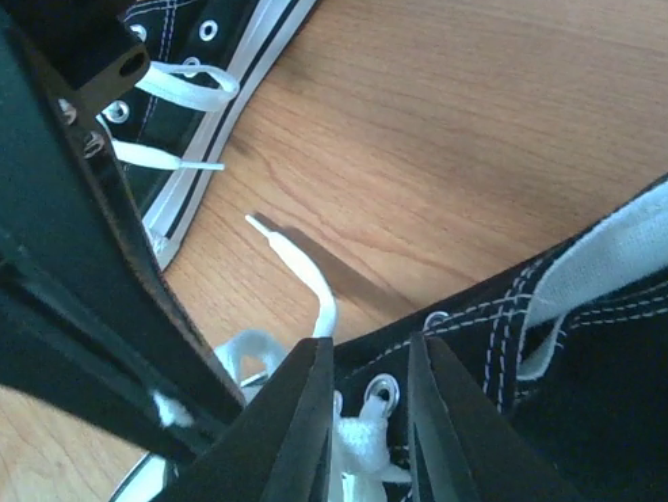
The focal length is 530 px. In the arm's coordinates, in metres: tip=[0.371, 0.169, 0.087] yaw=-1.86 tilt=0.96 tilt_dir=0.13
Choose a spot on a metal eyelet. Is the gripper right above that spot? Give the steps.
Metal eyelet: at (382, 387)
Going straight down, the gripper lands at: (420, 370)
Error right in the image ≈ -0.009 m
Error up in the image ≈ -0.004 m
Image right, in the arm's axes = (cos(yaw), sin(yaw)) = (cos(-1.86), sin(-1.86)) = (-0.285, -0.958)
Image up, in the arm's axes = (-sin(yaw), cos(yaw)) = (0.958, -0.285)
Move = error right * image right + error up * image up = -0.009 * (-0.285, -0.958) + (-0.004) * (0.958, -0.285) = (-0.001, 0.010) m
Goal = tip + move = (0.371, 0.169) + (-0.001, 0.010) = (0.370, 0.179) m
Length of the move = sqrt((-0.001)^2 + 0.010^2) = 0.010 m
Lined up (within 0.02 m)? 0.010 < 0.02, so yes
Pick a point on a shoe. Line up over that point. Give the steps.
Shoe: at (214, 34)
Going straight down, the gripper lands at: (420, 370)
Error right in the image ≈ -0.101 m
Error up in the image ≈ 0.137 m
Image right, in the arm's axes = (cos(yaw), sin(yaw)) = (cos(-1.86), sin(-1.86)) = (-0.285, -0.958)
Image up, in the arm's axes = (-sin(yaw), cos(yaw)) = (0.958, -0.285)
Move = error right * image right + error up * image up = -0.101 * (-0.285, -0.958) + 0.137 * (0.958, -0.285) = (0.160, 0.058) m
Goal = tip + move = (0.371, 0.169) + (0.160, 0.058) = (0.531, 0.227) m
Length of the move = sqrt(0.160^2 + 0.058^2) = 0.170 m
Already lined up (within 0.02 m)? 0.170 >= 0.02, so no
